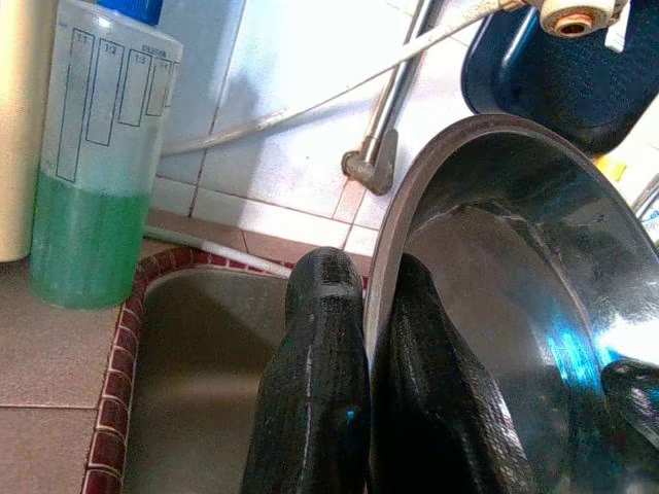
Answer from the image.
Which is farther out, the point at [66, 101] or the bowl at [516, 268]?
The point at [66, 101] lies farther out.

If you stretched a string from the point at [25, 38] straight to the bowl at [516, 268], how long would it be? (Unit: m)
Estimated: 0.249 m.

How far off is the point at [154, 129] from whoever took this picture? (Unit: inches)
It's about 9.1 in away.

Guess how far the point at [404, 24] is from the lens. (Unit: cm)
Its depth is about 42.5 cm.

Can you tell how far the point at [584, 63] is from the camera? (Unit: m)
About 0.465 m.

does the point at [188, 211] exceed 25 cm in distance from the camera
Yes.

